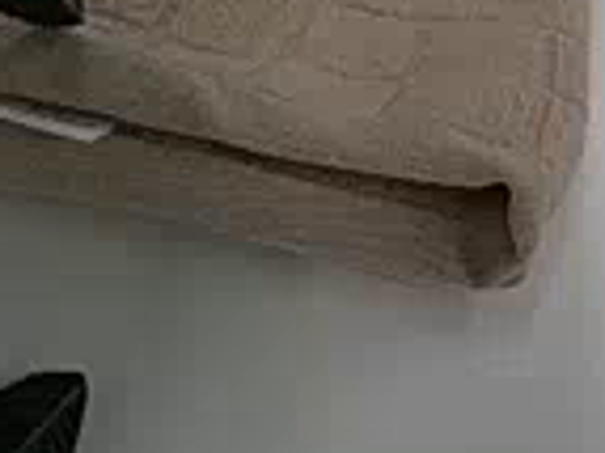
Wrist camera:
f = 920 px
Along the camera's viewing axis, the point at (272,86) is 20.9 centimetres out.
The point at (103,412) sits 19.8 centimetres from the camera.
The depth at the point at (65,141) is 21.0 centimetres.
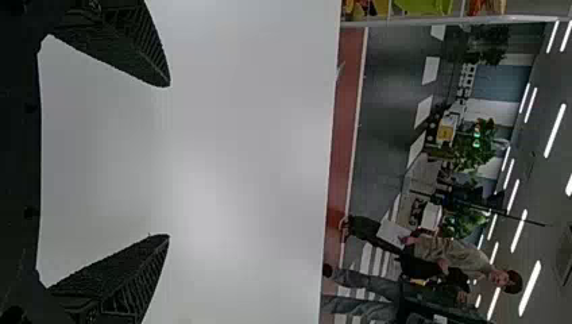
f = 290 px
Along the camera's viewing axis, the point at (176,304) is 33.6 centimetres out.
The point at (505,111) sits 696.0 centimetres from the camera.
The depth at the point at (390,180) is 491.7 centimetres.
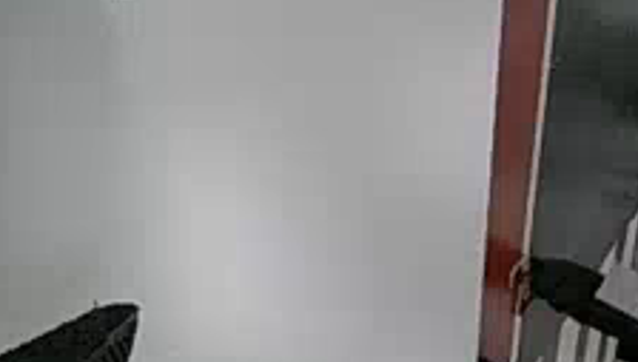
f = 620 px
Along the camera's viewing axis, the point at (462,360) is 65.8 centimetres out.
The point at (374,263) sits 47.3 centimetres from the camera.
The depth at the point at (451,106) is 50.6 centimetres.
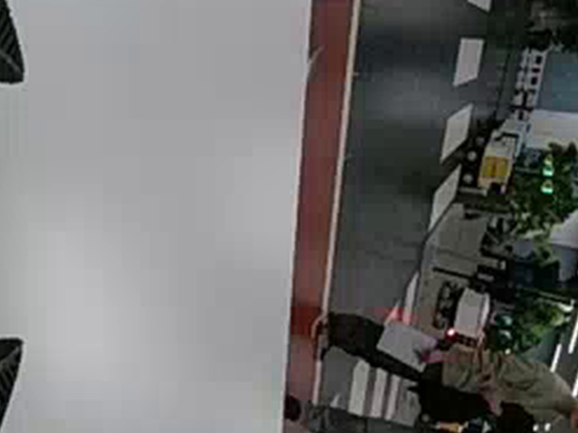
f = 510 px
Along the camera's viewing axis, the point at (153,15) is 33.1 centimetres out.
The point at (314,31) sits 258.3 centimetres from the camera.
The depth at the point at (118,354) is 37.4 centimetres.
